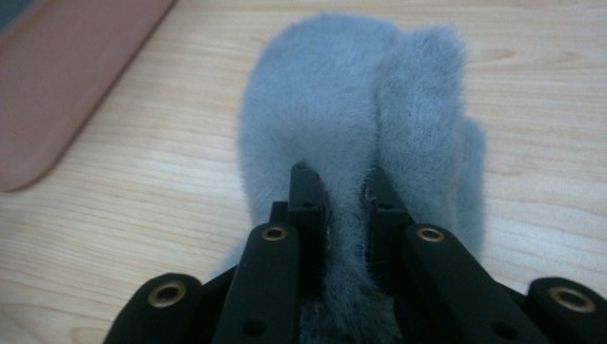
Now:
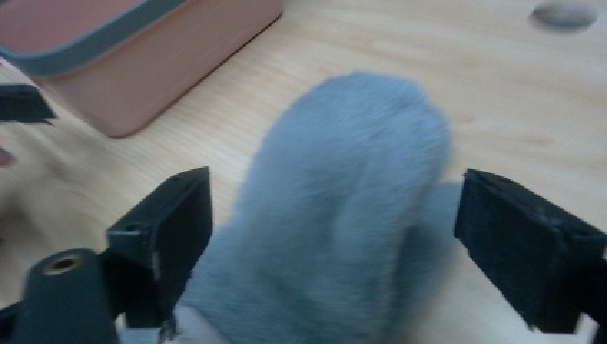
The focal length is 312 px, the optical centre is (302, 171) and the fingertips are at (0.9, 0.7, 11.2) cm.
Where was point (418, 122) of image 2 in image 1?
[427, 39]
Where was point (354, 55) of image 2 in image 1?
[285, 15]
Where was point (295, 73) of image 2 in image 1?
[225, 51]
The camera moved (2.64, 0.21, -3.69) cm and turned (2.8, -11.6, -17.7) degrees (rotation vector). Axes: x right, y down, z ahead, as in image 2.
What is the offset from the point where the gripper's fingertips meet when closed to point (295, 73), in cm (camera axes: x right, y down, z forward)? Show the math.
Match in image 1: (225, 51)
Lens distortion: small
Corrected for the turn = (225, 51) rotated by (-2.8, 11.6, 17.7) degrees = (326, 62)
Shift in x = 326 - 295 = 31 px
Pixels from centre = 326 - 302 = 24 px
Depth = (focal length · move right - pixels from centre · move ahead) / shift = (312 · 2.64 - 24 · (-3.69)) / 31 = (823.68 - (-88.56)) / 31 = 912.24 / 31 = 29.4 cm
Right of the camera = (x - centre x) · depth / focal length = (295 - 302) · 29.4 / 312 = -0.7 cm
Down from the camera = (y - centre y) · depth / focal length = (73 - 171) · 29.4 / 312 = -9.2 cm
Offset = (right, down, depth) - fingertips = (-0.7, -9.2, 29.4) - (0.9, 0.7, 11.2) = (-1.6, -9.9, 18.2) cm
Would the fingertips close on that exact spot? no
